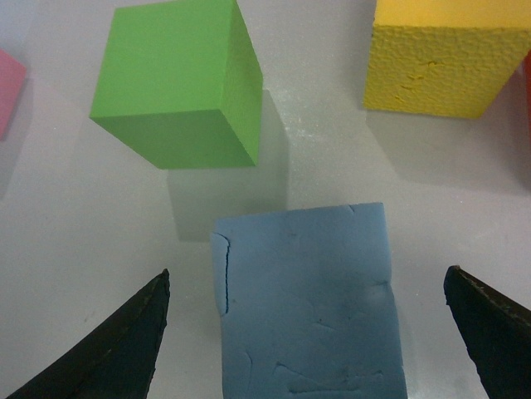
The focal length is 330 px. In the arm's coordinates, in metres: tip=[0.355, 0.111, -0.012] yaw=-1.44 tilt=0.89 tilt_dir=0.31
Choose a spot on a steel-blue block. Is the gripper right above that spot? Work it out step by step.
Steel-blue block: pixel (307, 300)
Where the gripper would land: (295, 280)
Error right in the picture ≈ 0.004 m
Error up in the picture ≈ -0.007 m
Picture right, in the arm's axes = (cos(yaw), sin(yaw)) = (cos(-1.44), sin(-1.44)) = (0.130, -0.991)
Picture up, in the arm's axes = (-sin(yaw), cos(yaw)) = (0.991, 0.130)
Move = error right × picture right + error up × picture up = 0.004 × (0.130, -0.991) + (-0.007) × (0.991, 0.130) = (-0.006, -0.005) m
Target = tip + move = (0.355, 0.111) + (-0.006, -0.005) = (0.349, 0.106) m
Length of the move = √((-0.006)² + (-0.005)²) = 0.008 m
Lined up (within 0.02 m)? 0.008 < 0.02, so yes
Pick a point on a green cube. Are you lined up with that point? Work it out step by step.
Green cube: pixel (178, 83)
Where the gripper would land: (295, 280)
Error right in the picture ≈ -0.048 m
Error up in the picture ≈ 0.081 m
Picture right, in the arm's axes = (cos(yaw), sin(yaw)) = (cos(-1.44), sin(-1.44)) = (0.130, -0.991)
Picture up, in the arm's axes = (-sin(yaw), cos(yaw)) = (0.991, 0.130)
Move = error right × picture right + error up × picture up = -0.048 × (0.130, -0.991) + 0.081 × (0.991, 0.130) = (0.074, 0.058) m
Target = tip + move = (0.355, 0.111) + (0.074, 0.058) = (0.429, 0.169) m
Length of the move = √(0.074² + 0.058²) = 0.094 m
Lined up (within 0.02 m)? 0.094 ≥ 0.02, so no
